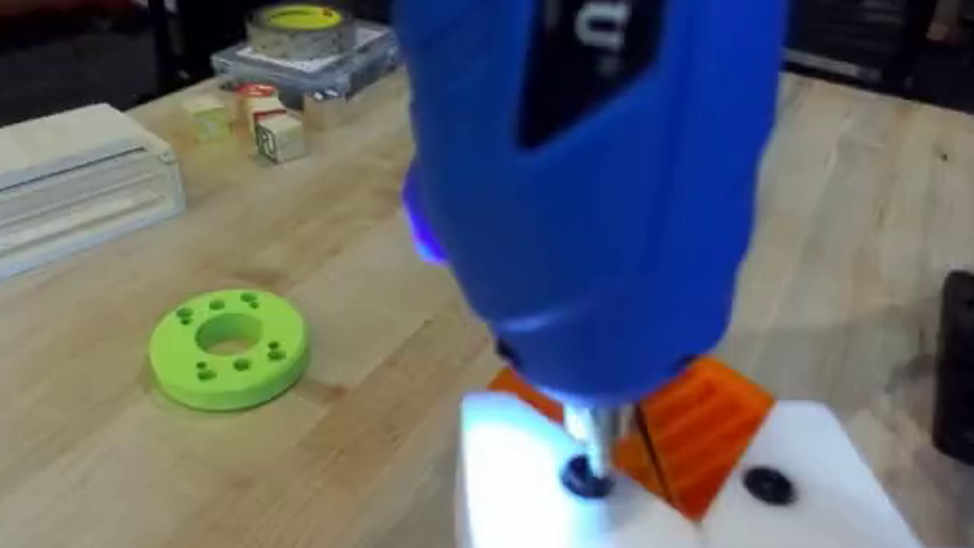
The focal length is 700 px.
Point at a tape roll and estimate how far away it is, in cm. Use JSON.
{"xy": [296, 31], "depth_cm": 69.4}
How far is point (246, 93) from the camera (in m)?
0.65
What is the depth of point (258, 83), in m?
0.70
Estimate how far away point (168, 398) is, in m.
0.39
